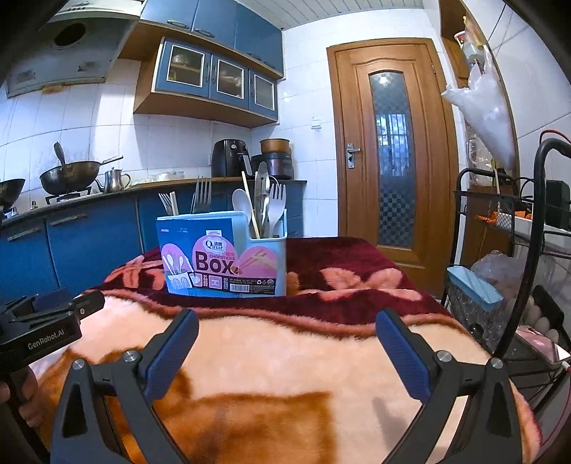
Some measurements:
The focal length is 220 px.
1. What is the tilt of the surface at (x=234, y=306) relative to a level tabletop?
0°
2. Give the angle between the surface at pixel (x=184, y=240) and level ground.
87°
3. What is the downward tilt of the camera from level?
12°
